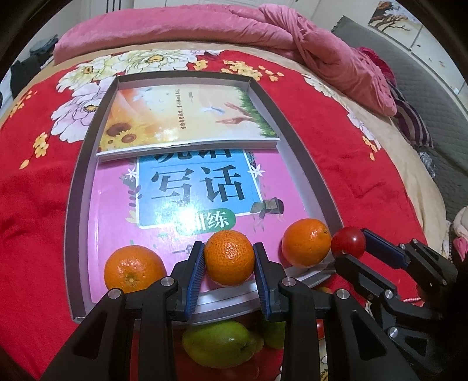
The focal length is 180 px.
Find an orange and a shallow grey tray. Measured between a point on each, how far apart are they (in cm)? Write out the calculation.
Orange: at (229, 257), depth: about 10.1 cm
Shallow grey tray: at (76, 187), depth: about 10.7 cm
Difference across the image: about 13.1 cm
Depth difference = 10.7 - 10.1 = 0.6 cm
Straight-line distance = sqrt(difference across the image^2 + depth difference^2) = sqrt(13.1^2 + 0.6^2) = 13.1 cm
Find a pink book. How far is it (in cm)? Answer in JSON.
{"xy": [187, 205], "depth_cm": 15.0}
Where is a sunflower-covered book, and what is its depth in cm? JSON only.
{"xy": [181, 117], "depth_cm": 18.9}
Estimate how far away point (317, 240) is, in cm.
12.1
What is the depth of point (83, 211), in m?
0.11
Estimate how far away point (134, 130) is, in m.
0.16
